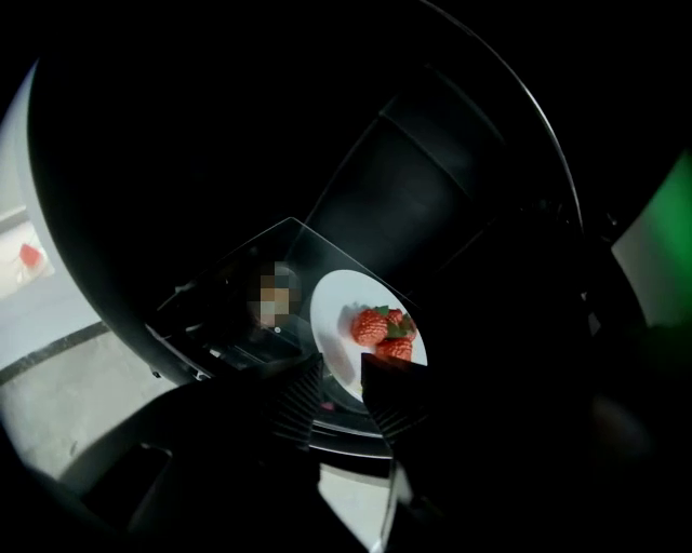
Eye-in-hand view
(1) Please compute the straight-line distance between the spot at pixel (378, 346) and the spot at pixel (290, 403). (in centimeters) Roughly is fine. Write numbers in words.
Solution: nine centimetres
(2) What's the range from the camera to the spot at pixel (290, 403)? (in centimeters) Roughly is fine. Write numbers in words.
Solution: six centimetres
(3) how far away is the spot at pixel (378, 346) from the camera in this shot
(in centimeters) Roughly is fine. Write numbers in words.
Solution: thirteen centimetres
